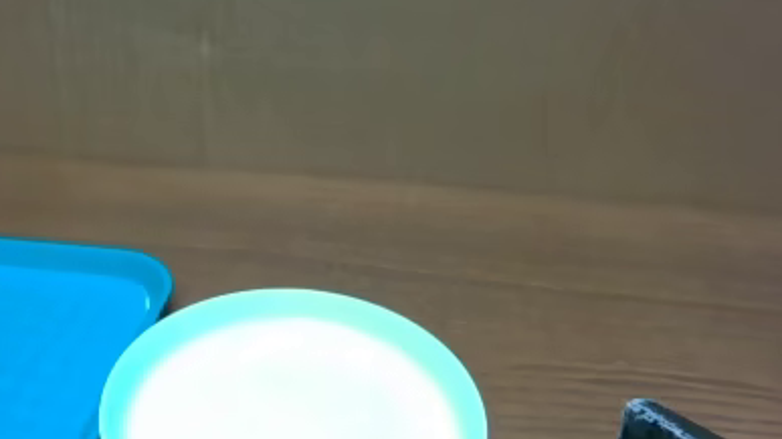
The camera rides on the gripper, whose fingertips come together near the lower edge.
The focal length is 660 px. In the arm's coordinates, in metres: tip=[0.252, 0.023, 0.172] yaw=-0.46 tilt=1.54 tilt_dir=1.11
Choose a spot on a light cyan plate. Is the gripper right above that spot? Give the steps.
Light cyan plate: at (253, 306)
Where the gripper would land: below the picture
Offset right in the picture ~ -0.026 m
Offset up in the picture ~ 0.257 m
Picture right, in the arm's axes = (cos(yaw), sin(yaw)) = (cos(-0.46), sin(-0.46)) = (0.896, -0.444)
Picture up, in the arm's axes = (-sin(yaw), cos(yaw)) = (0.444, 0.896)
Move = offset right * picture right + offset up * picture up = -0.026 * (0.896, -0.444) + 0.257 * (0.444, 0.896) = (0.091, 0.242) m
Target = tip + move = (0.252, 0.023) + (0.091, 0.242) = (0.343, 0.265) m
Length of the move = sqrt(0.091**2 + 0.242**2) = 0.259 m
Lined up (within 0.02 m)? 0.259 >= 0.02, so no
